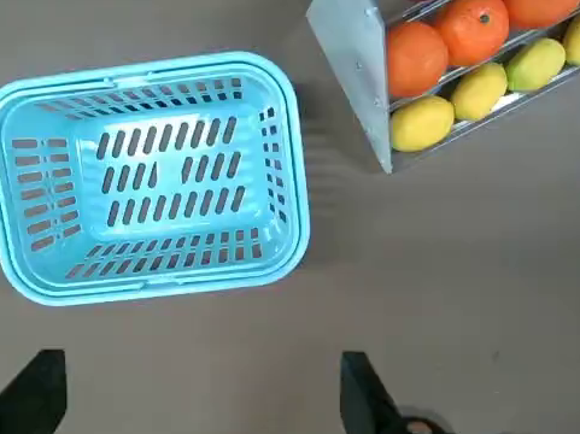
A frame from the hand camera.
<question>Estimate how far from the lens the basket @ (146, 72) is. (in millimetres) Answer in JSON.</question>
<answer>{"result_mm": 455}</answer>
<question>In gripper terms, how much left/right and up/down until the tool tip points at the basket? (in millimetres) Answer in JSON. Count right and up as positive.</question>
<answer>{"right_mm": -80, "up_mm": 142}</answer>
